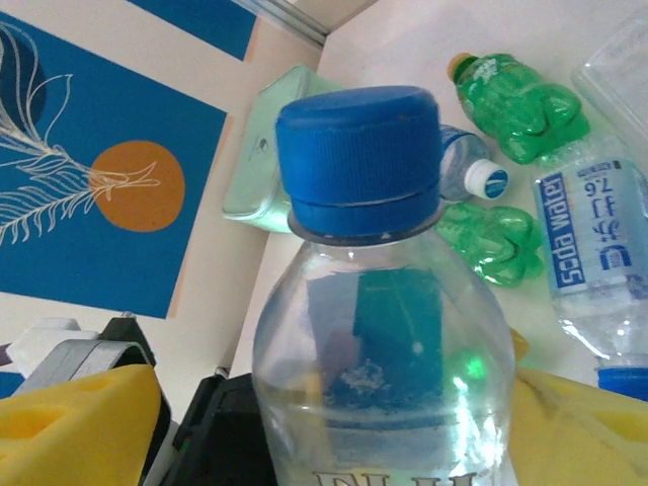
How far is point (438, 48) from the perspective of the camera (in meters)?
0.485

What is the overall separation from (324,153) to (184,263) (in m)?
0.728

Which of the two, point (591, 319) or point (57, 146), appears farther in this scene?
point (57, 146)

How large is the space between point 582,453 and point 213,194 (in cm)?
75.5

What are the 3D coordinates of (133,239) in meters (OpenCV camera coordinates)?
(-0.333, -0.006, 0.698)

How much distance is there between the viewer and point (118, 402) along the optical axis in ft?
0.252

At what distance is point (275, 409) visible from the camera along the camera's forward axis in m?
0.080

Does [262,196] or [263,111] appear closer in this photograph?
[262,196]

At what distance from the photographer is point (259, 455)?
0.555 feet

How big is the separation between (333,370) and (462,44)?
0.480 m

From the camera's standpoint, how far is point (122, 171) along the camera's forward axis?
0.682 meters

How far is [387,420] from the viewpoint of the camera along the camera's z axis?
71mm

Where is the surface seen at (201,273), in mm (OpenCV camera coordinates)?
(-230, 59, 762)

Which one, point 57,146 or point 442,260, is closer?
point 442,260

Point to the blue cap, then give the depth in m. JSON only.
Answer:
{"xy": [359, 152], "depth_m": 0.065}

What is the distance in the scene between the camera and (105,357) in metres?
0.110

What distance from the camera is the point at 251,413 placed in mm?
151

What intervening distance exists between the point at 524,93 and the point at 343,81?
434 mm
